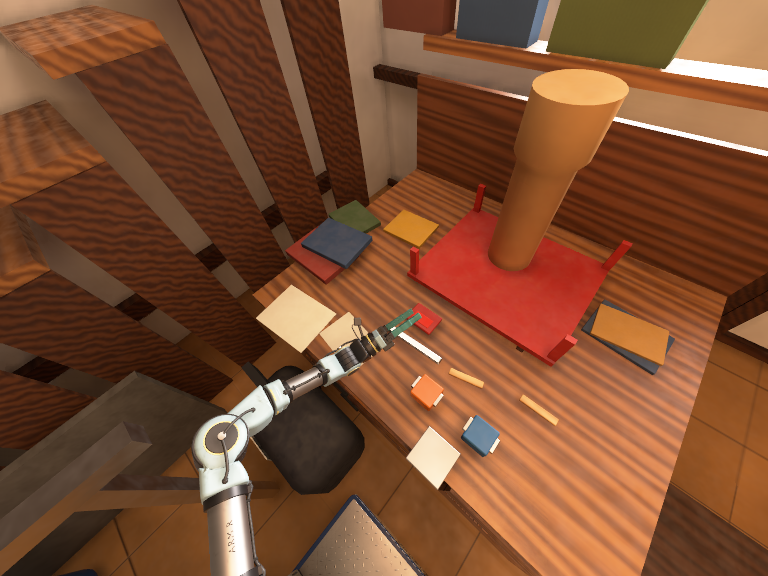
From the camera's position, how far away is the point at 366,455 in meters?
1.554

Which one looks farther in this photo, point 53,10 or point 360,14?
point 360,14

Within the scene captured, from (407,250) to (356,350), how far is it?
677mm

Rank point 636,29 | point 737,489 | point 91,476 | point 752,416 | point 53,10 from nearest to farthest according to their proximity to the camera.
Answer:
point 91,476
point 636,29
point 53,10
point 737,489
point 752,416

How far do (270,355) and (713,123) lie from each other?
2.559 metres

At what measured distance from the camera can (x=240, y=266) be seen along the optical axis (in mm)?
1413

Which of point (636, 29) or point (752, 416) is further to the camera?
point (752, 416)

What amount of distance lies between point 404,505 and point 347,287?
3.701ft

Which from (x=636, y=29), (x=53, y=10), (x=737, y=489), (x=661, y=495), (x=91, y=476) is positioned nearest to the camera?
(x=91, y=476)

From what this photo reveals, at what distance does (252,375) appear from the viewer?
1.295 meters

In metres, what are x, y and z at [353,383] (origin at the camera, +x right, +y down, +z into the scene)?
(-0.110, 0.343, 1.020)

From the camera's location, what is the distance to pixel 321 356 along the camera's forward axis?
1.090 metres

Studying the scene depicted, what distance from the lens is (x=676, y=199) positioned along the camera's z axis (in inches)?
39.57

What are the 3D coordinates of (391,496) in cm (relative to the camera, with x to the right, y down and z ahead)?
(3.8, 105.8, 144.0)

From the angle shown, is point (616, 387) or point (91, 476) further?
point (616, 387)

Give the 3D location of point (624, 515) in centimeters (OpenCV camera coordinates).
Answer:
(64.1, 60.7, 75.7)

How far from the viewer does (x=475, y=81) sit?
1792 millimetres

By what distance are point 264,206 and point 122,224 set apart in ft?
3.647

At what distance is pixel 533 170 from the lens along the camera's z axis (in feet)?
2.749

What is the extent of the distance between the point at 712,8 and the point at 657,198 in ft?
2.287

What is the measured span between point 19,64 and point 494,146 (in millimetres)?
1848

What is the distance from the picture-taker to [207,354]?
198.9cm

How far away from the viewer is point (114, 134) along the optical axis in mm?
1279
